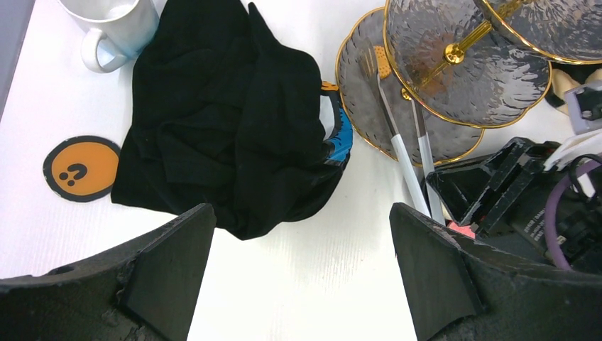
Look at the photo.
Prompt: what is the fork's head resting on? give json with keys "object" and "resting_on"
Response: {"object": "fork", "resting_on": "bottom tier of the gold-rimmed stand"}

Prompt: how much deeper in the frame is the bottom tier at (355, 92) than the crumpled black cloth at (227, 128)
Give it in inches. A rough figure will do. Use a full sentence.
Response: The distance from the camera to the bottom tier at (355, 92) minus the distance to the crumpled black cloth at (227, 128) comes out to 3 in.

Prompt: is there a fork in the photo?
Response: yes, there is

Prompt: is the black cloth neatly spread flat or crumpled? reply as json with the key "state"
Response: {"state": "crumpled"}

Prompt: Find the distance between the orange smiley coaster at (81, 168) and the camera. Give it in inches. A rough figure will do. Use a full sentence.
Response: The camera sees the orange smiley coaster at (81, 168) at a depth of 15 in.

